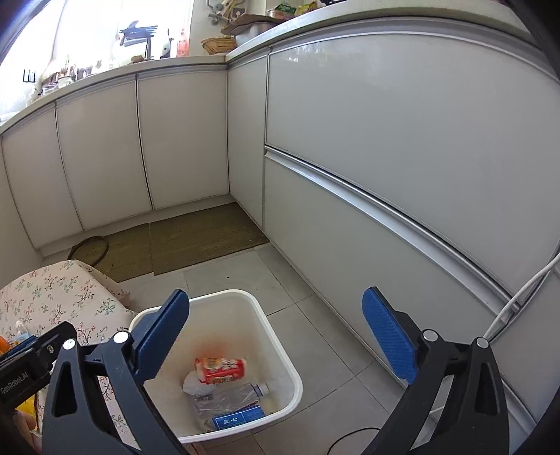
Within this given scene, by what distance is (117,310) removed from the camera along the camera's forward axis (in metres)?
0.29

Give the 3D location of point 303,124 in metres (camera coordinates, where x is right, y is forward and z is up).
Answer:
(0.063, 0.449, 0.244)

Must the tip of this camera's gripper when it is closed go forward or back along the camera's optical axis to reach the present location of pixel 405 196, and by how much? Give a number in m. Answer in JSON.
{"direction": "forward", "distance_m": 0.155}

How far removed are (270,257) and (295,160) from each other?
420mm

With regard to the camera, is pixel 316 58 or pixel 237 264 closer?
pixel 316 58

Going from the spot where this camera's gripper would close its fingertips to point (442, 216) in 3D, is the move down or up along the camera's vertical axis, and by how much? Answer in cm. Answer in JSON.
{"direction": "up", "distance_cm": 5.7}

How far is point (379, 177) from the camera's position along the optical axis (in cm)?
31.9

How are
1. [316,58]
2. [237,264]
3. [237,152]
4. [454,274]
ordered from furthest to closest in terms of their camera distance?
[237,152] → [237,264] → [316,58] → [454,274]

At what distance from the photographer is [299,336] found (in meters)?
0.55

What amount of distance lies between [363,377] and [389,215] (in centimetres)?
42.3

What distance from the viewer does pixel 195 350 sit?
37.0 cm

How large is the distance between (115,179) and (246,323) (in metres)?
0.85

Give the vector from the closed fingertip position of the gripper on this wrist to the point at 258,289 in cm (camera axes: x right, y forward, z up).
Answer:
(-5.9, 55.7, -15.4)

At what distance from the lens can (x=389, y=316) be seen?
0.08m

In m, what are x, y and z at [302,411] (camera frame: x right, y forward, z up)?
(0.062, 0.370, -0.419)

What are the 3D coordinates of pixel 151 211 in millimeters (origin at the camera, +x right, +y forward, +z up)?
(-607, 923, 96)

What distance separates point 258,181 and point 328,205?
356mm

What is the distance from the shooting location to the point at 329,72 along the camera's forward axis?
329 mm

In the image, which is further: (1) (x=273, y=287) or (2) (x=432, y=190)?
(1) (x=273, y=287)

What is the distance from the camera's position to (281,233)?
2.237 feet

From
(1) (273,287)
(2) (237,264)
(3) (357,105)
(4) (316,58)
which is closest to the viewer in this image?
(3) (357,105)

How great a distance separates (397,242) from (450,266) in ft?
0.34

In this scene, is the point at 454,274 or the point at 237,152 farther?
the point at 237,152

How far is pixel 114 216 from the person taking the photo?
2.658 ft

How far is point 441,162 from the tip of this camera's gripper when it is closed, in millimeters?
270

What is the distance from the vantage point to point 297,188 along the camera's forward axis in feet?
1.78

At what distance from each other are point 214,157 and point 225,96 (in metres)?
0.29
